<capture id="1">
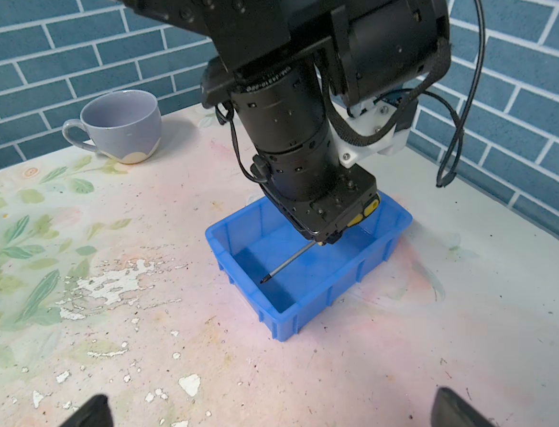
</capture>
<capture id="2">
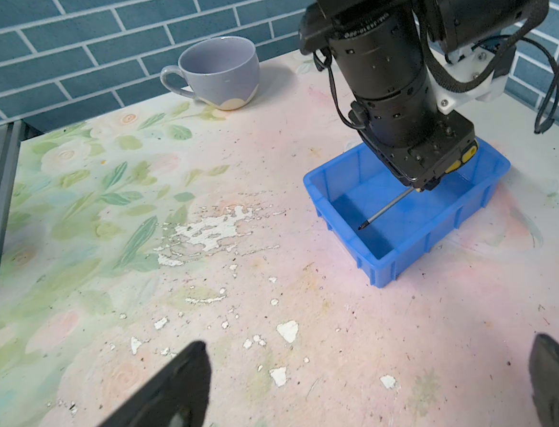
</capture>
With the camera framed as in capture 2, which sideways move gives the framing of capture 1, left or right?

Right.

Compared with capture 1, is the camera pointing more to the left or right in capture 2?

Left.

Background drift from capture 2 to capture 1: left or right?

Left.

